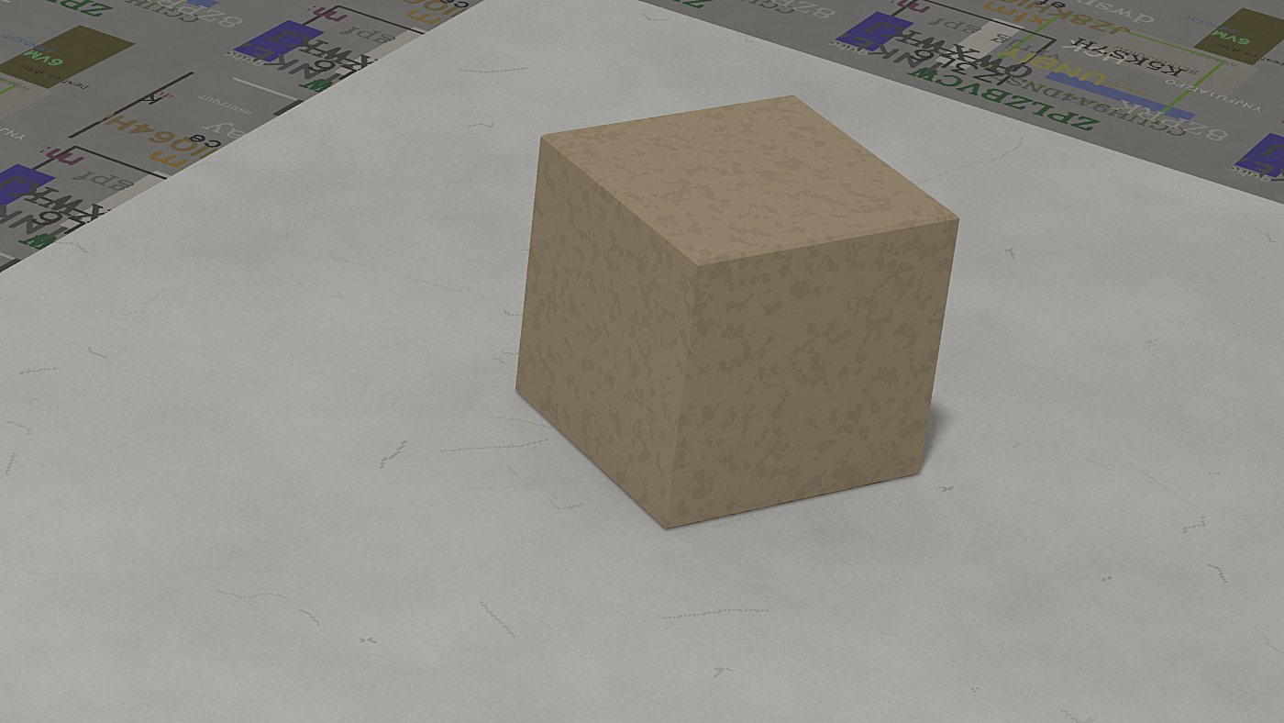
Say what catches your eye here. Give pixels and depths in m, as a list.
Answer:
- box (733, 307): 0.802 m

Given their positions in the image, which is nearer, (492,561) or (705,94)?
(492,561)

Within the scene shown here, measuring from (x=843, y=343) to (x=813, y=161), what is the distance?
0.04 metres

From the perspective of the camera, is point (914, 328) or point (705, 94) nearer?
point (914, 328)

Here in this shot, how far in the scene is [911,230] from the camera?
818 millimetres

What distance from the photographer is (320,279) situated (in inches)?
35.65

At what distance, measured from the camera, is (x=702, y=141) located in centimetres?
84.3

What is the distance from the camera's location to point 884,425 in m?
0.84

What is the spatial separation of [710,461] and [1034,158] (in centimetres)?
21.8

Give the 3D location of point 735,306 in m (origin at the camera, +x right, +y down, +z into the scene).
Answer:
(0.019, -0.011, 0.802)

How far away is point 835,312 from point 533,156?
17.6cm

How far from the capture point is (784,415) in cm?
82.4

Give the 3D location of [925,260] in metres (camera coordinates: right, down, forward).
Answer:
(0.059, -0.021, 0.824)

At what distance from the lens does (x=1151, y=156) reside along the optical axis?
115.24 inches

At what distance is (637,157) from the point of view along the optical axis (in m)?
0.83

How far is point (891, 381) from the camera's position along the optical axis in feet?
2.74

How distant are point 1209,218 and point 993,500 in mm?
166

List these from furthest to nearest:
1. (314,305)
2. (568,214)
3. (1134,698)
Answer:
(314,305) > (568,214) > (1134,698)
